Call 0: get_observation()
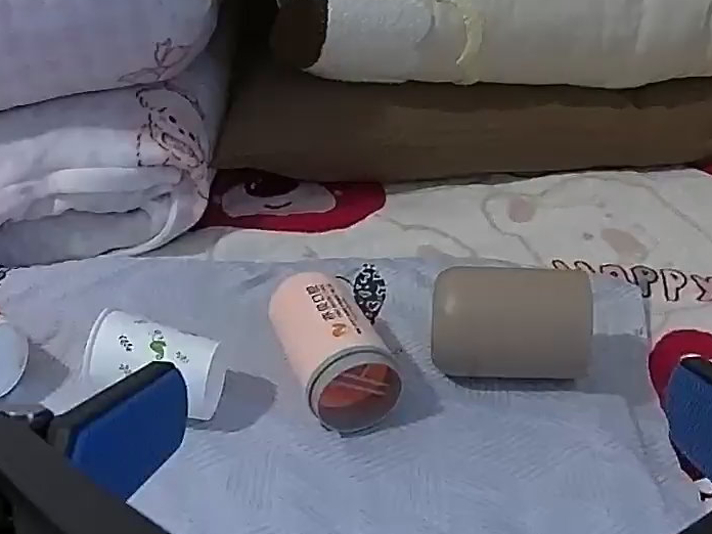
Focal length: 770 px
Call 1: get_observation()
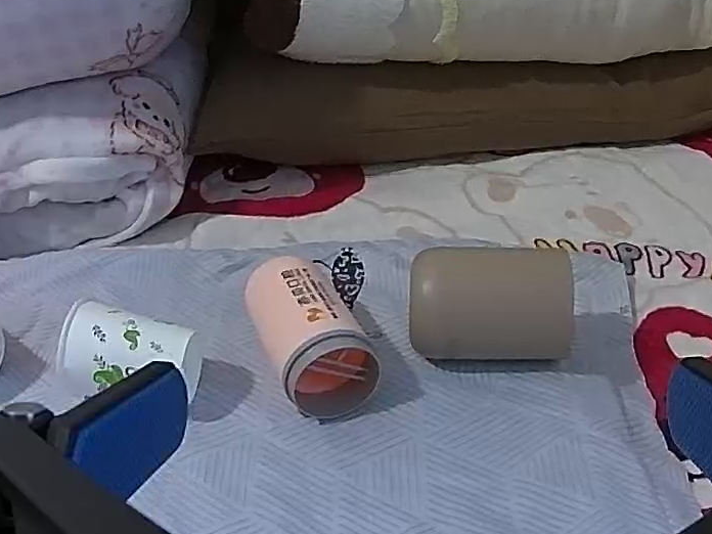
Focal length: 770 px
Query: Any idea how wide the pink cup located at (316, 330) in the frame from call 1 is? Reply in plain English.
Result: The pink cup located at (316, 330) in the frame from call 1: about 5.9 centimetres.
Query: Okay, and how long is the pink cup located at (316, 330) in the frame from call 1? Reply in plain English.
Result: Roughly 11.2 centimetres.
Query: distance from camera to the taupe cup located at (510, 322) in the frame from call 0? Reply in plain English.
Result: I'd say 48.2 centimetres.
